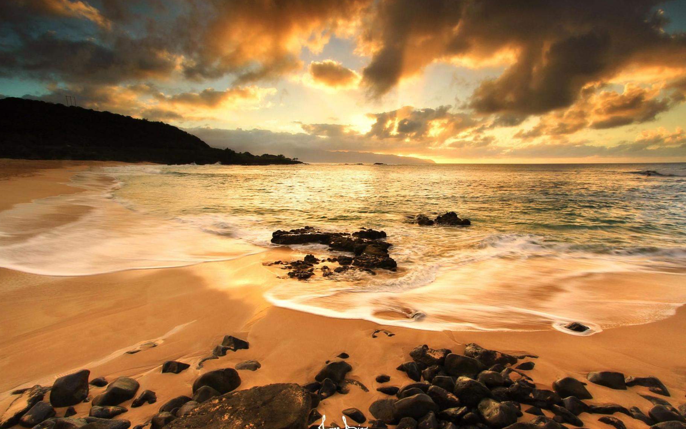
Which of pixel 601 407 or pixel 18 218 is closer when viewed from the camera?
pixel 601 407

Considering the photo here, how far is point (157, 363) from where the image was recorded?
10.3ft

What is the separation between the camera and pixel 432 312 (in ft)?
14.9

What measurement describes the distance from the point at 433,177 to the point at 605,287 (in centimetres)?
5723

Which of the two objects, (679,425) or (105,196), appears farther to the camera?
(105,196)

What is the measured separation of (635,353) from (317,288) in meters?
4.57

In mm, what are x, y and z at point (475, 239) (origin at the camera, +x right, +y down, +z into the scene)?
(4672, 885, 10124)

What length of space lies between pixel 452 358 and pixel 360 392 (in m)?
1.00

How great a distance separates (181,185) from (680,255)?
32.1 meters

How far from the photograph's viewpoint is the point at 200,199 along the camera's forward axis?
19192mm

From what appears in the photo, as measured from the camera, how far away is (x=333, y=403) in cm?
252

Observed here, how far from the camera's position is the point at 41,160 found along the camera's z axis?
5823 cm

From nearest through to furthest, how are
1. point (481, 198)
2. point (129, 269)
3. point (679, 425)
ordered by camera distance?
point (679, 425)
point (129, 269)
point (481, 198)

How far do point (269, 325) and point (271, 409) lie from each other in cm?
189

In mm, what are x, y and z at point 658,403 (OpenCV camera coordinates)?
(2780, 1665, 2474)

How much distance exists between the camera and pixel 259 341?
11.7ft

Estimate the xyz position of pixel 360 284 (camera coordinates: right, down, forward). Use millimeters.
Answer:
(351, 1423, 5823)

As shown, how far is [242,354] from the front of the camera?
3.29 m

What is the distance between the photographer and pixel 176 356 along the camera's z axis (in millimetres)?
3265

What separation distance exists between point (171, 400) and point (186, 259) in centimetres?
514

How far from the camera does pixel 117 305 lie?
179 inches

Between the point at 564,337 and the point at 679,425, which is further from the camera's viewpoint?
the point at 564,337

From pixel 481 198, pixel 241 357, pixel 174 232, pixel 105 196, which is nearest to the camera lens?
pixel 241 357
